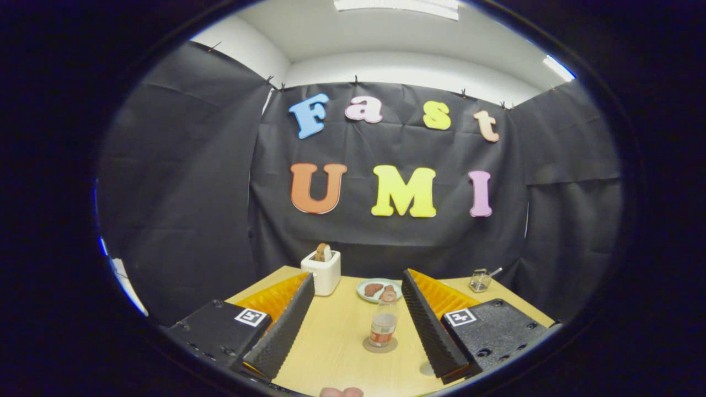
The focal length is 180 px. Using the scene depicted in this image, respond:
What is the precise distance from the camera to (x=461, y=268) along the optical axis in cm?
84.1

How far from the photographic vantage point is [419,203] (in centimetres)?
89.6

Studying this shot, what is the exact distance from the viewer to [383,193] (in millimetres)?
918

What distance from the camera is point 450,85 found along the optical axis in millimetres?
1023

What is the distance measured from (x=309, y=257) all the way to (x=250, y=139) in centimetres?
84.7

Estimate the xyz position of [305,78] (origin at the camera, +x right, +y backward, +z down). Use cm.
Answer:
(-49.2, -120.5, -130.6)

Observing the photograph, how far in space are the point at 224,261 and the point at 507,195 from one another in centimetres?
172.9

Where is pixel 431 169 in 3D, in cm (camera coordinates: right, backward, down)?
(40.3, -91.2, -20.2)

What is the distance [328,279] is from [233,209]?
2.174 feet

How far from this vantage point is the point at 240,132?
31.04 inches

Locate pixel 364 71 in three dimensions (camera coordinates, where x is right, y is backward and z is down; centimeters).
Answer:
(5.8, -113.0, -127.8)

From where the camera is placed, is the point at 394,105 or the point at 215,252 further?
the point at 394,105

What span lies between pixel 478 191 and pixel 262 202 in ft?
4.052

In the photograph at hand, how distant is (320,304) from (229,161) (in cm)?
91.0

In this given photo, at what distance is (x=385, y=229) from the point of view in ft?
2.931

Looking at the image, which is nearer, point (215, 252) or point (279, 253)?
point (215, 252)

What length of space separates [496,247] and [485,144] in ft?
2.484

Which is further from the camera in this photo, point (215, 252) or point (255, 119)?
point (255, 119)

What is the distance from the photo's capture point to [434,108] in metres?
0.931

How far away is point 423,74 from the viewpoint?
1061mm

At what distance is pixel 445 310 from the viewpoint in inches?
2.93
